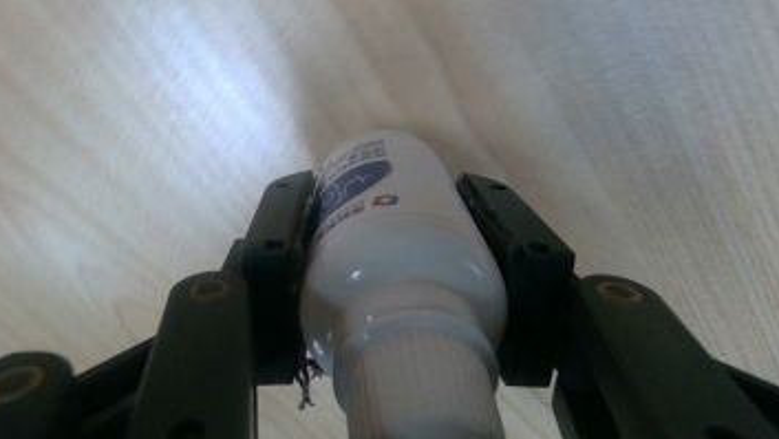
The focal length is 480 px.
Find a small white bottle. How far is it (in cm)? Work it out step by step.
Pixel: (404, 259)
Endpoints: (303, 295), (506, 292)
Apparent size = √((506 − 303)² + (295 − 292)²) = 203 px
Real size ≈ 3.1 cm
Depth = focal length × real size / apparent size = 480 × 3.1 / 203 = 7.3 cm
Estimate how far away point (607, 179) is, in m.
0.123
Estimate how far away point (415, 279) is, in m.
0.070
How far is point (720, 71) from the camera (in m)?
0.112
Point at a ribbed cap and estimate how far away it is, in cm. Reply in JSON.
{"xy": [422, 395], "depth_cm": 5.5}
